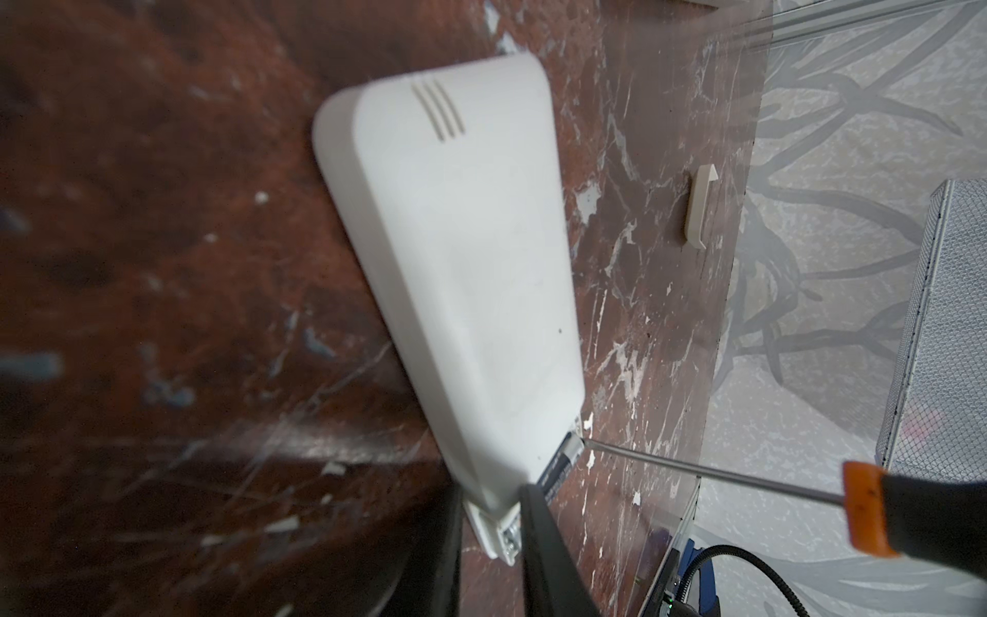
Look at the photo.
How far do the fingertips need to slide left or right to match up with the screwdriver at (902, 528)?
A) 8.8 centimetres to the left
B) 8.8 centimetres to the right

B

